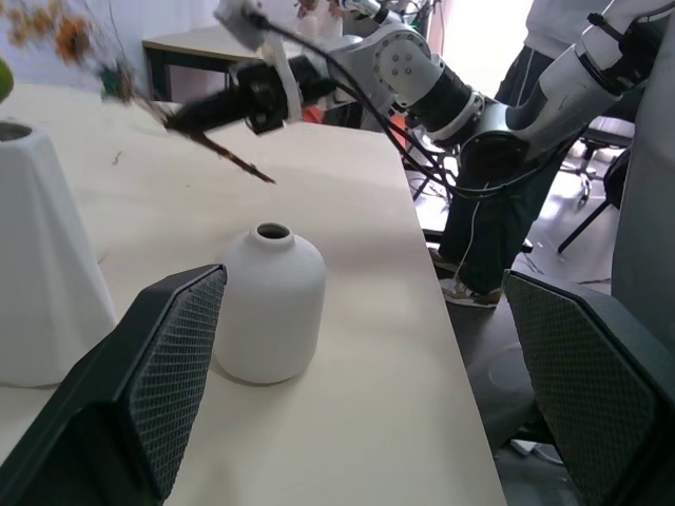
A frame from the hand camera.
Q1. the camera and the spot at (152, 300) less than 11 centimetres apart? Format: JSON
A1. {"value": true}

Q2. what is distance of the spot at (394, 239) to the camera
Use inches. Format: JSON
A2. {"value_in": 16.5}

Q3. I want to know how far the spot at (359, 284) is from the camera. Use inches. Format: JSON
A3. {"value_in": 14.1}

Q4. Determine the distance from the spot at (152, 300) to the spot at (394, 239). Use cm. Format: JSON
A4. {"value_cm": 35.8}

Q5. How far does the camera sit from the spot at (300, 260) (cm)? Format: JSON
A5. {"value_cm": 23.4}

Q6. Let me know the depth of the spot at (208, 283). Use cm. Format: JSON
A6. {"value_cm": 9.0}

